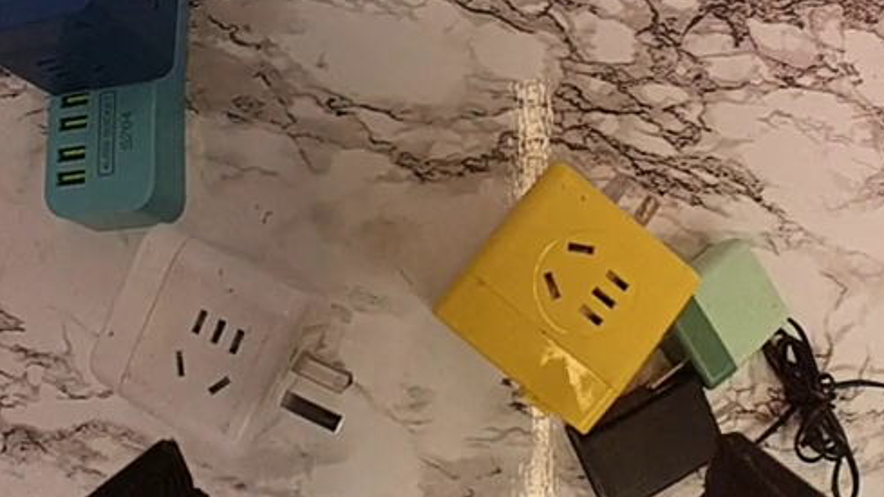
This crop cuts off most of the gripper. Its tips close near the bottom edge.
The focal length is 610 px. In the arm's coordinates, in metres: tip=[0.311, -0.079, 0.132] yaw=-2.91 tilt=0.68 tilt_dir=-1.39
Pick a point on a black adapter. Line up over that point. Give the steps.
Black adapter: pixel (658, 432)
Going straight down, the gripper lands at: (438, 390)
Gap right in the picture ≈ 0.076 m
Gap up in the picture ≈ -0.017 m
Picture right, in the arm's axes = (cos(yaw), sin(yaw)) = (cos(-2.91), sin(-2.91)) = (-0.973, -0.230)
Picture up, in the arm's axes = (-sin(yaw), cos(yaw)) = (0.230, -0.973)
Move = gap right · picture right + gap up · picture up = 0.076 · (-0.973, -0.230) + (-0.017) · (0.230, -0.973) = (-0.078, -0.001) m
Goal = tip + move = (0.311, -0.079) + (-0.078, -0.001) = (0.233, -0.080) m
Distance to move = √((-0.078)² + (-0.001)²) = 0.078 m
Already lined up (within 0.02 m)? 0.078 ≥ 0.02, so no
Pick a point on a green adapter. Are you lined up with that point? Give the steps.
Green adapter: pixel (734, 309)
Going straight down, the gripper lands at: (438, 390)
Gap right in the picture ≈ 0.107 m
Gap up in the picture ≈ 0.025 m
Picture right, in the arm's axes = (cos(yaw), sin(yaw)) = (cos(-2.91), sin(-2.91)) = (-0.973, -0.230)
Picture up, in the arm's axes = (-sin(yaw), cos(yaw)) = (0.230, -0.973)
Move = gap right · picture right + gap up · picture up = 0.107 · (-0.973, -0.230) + 0.025 · (0.230, -0.973) = (-0.098, -0.049) m
Goal = tip + move = (0.311, -0.079) + (-0.098, -0.049) = (0.213, -0.128) m
Distance to move = √((-0.098)² + (-0.049)²) = 0.110 m
Lined up (within 0.02 m)? 0.110 ≥ 0.02, so no
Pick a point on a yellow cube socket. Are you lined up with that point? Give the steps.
Yellow cube socket: pixel (573, 291)
Going straight down, the gripper lands at: (438, 390)
Gap right in the picture ≈ 0.038 m
Gap up in the picture ≈ 0.034 m
Picture right, in the arm's axes = (cos(yaw), sin(yaw)) = (cos(-2.91), sin(-2.91)) = (-0.973, -0.230)
Picture up, in the arm's axes = (-sin(yaw), cos(yaw)) = (0.230, -0.973)
Move = gap right · picture right + gap up · picture up = 0.038 · (-0.973, -0.230) + 0.034 · (0.230, -0.973) = (-0.029, -0.042) m
Goal = tip + move = (0.311, -0.079) + (-0.029, -0.042) = (0.282, -0.121) m
Distance to move = √((-0.029)² + (-0.042)²) = 0.051 m
Lined up (within 0.02 m)? 0.051 ≥ 0.02, so no
